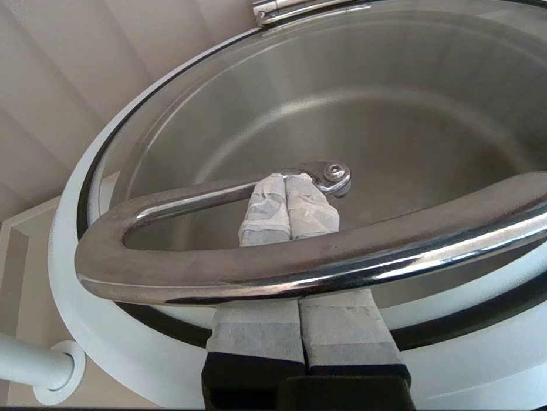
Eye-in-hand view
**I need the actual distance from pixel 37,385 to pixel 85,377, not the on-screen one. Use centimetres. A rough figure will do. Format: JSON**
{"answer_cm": 4}

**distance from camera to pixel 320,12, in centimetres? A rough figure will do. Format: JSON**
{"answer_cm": 35}

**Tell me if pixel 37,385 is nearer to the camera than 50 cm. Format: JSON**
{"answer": true}

